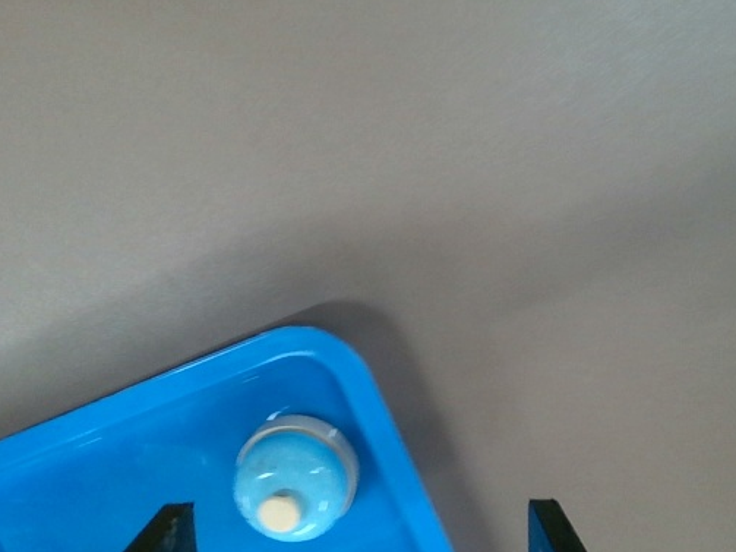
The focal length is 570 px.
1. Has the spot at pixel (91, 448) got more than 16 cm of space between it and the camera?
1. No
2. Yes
2
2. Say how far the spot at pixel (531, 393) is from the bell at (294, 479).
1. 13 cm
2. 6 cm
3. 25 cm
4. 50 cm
1
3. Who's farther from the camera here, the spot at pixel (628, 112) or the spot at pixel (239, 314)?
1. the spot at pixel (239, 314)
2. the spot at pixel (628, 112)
1
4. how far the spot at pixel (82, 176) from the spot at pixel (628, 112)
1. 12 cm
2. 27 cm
2
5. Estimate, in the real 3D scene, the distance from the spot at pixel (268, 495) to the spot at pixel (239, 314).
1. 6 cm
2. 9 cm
2
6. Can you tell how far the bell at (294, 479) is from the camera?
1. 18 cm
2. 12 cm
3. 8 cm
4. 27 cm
4
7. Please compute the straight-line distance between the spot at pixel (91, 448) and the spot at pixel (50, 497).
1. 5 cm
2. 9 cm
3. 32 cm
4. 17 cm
1
